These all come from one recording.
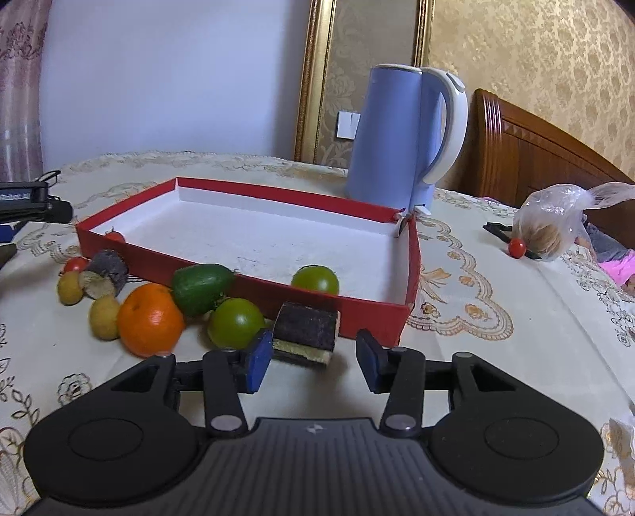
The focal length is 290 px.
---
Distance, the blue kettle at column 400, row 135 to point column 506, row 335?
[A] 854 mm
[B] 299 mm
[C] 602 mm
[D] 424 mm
B
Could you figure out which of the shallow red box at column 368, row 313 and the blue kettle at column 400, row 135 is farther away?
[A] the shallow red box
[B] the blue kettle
B
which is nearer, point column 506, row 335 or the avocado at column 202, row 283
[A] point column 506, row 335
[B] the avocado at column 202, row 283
B
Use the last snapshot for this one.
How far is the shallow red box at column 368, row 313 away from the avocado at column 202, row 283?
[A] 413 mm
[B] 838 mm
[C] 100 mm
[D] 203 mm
C
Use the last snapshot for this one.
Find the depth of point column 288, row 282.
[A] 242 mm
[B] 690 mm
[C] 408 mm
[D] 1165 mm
A
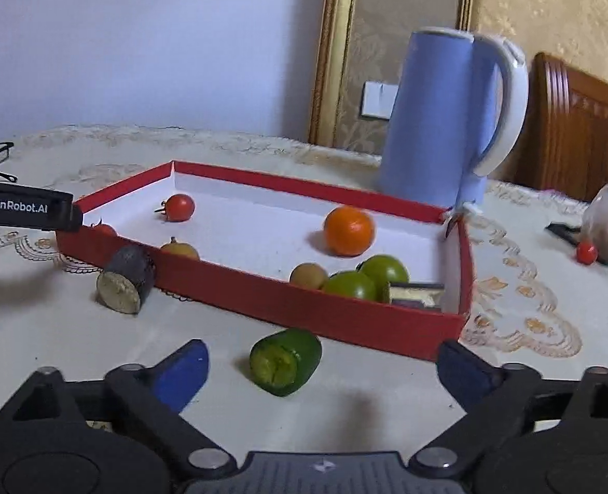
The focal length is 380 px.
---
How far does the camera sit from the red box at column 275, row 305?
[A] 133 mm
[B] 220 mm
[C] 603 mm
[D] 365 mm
B
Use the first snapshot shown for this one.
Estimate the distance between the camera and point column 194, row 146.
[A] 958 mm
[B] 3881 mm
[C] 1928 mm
A
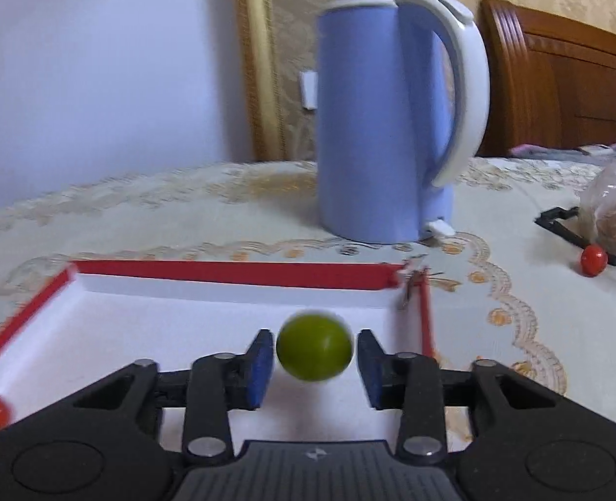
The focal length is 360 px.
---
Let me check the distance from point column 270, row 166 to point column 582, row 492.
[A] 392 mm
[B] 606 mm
B
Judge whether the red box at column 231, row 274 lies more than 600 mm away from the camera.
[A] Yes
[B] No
B
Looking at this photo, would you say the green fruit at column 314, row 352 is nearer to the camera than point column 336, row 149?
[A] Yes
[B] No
A
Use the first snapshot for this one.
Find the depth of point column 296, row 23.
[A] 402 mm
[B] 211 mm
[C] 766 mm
C
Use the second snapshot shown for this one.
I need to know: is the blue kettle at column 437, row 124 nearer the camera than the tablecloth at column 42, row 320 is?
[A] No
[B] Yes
A
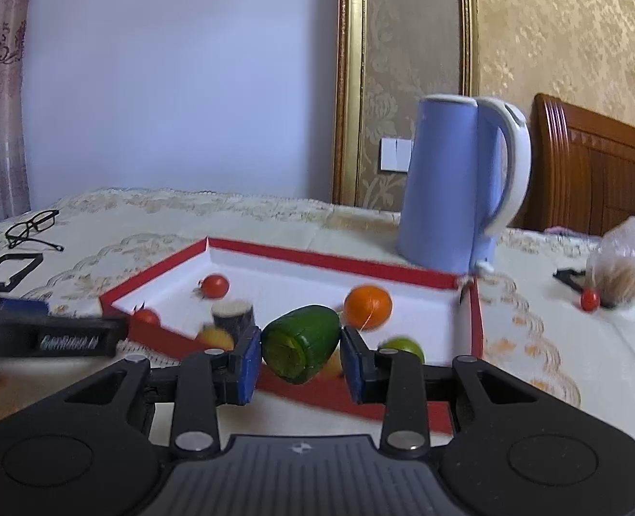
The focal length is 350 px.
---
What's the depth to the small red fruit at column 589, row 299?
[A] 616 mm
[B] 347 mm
B
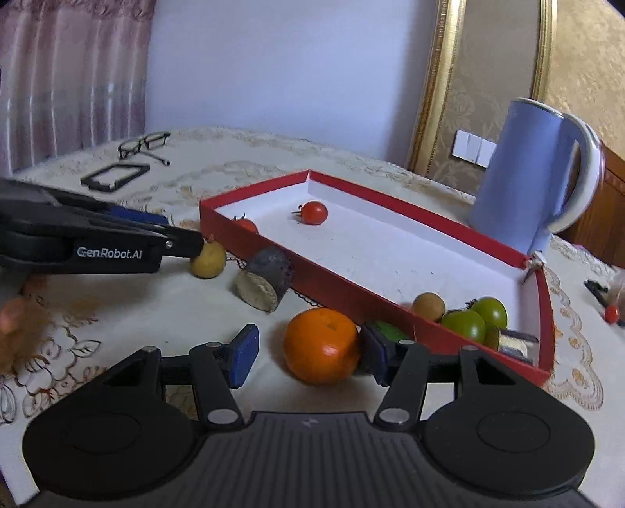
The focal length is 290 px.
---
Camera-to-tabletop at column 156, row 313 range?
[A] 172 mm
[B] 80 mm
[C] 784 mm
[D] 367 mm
A
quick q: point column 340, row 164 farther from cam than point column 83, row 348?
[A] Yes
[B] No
A
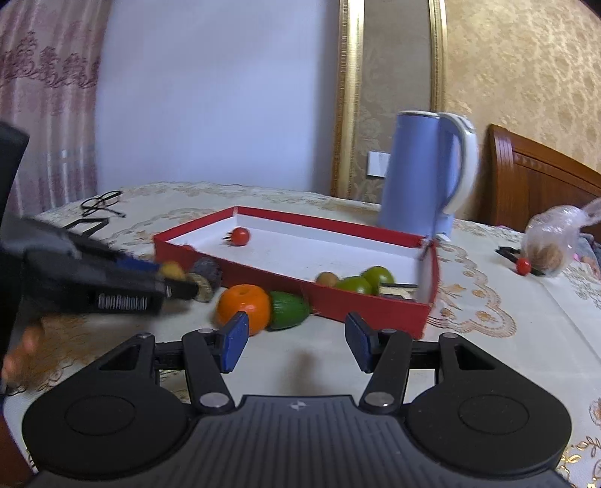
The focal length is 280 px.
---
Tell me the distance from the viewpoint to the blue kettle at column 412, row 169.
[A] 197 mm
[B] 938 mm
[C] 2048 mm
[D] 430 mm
D
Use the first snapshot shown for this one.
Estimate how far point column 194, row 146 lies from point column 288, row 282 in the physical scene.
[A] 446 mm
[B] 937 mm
B
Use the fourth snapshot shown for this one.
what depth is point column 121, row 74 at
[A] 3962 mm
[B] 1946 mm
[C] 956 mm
C
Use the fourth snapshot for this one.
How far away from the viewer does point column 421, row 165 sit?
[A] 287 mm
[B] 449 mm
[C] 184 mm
B
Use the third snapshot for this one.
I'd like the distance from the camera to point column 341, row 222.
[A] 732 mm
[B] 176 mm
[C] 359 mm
C
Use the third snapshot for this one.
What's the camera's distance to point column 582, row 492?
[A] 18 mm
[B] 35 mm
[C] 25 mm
B
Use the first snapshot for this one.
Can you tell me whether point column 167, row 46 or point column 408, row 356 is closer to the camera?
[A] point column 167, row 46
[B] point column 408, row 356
B
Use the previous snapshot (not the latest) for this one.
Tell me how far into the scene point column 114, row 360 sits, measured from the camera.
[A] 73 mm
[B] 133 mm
B
